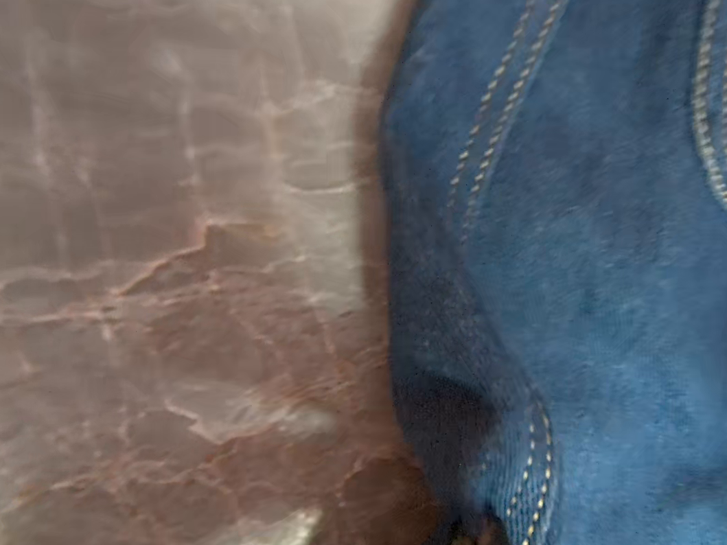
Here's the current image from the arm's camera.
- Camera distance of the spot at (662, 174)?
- Approximately 4.0 in
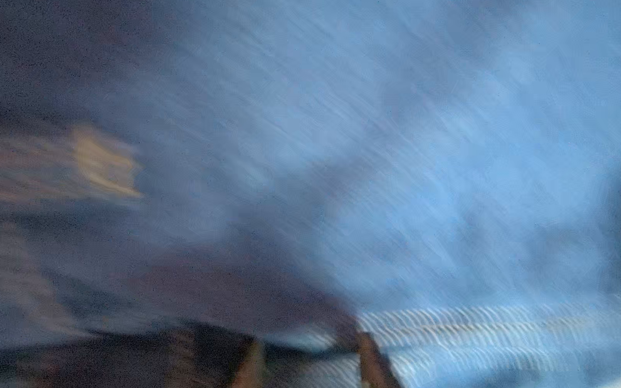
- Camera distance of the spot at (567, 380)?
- Approximately 4.5 in
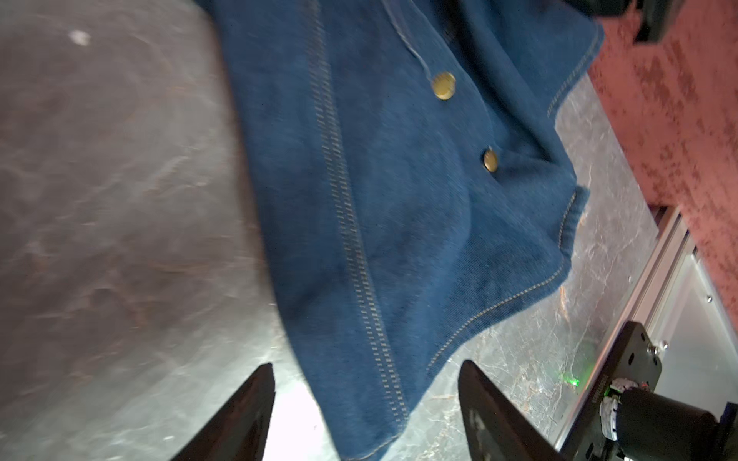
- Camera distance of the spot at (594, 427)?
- Approximately 9.9 in
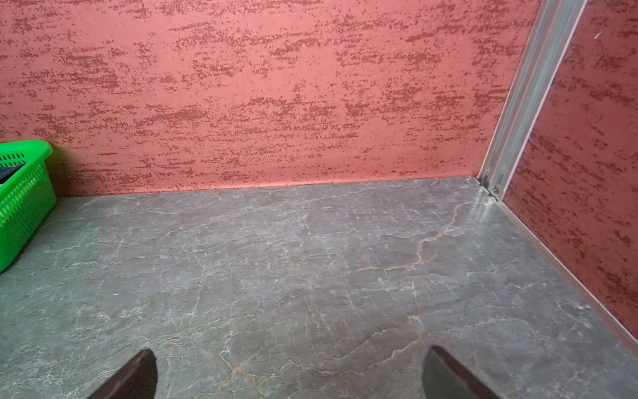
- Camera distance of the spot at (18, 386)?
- Approximately 8.7 in
